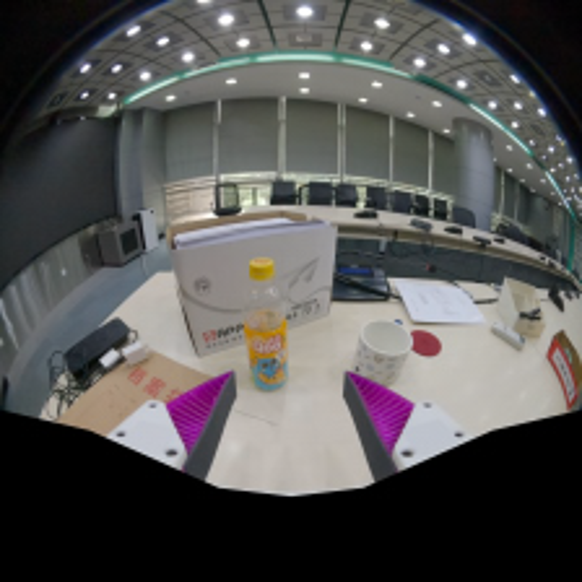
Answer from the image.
Can you estimate how wide the bottle at pixel (266,323) actually is? ~51 millimetres
Give an estimate of the distance between the cup at pixel (380,359) and the bottle at pixel (266,323). ~184 millimetres
Estimate the camera's range to the cardboard box at pixel (214,279). ~356 millimetres
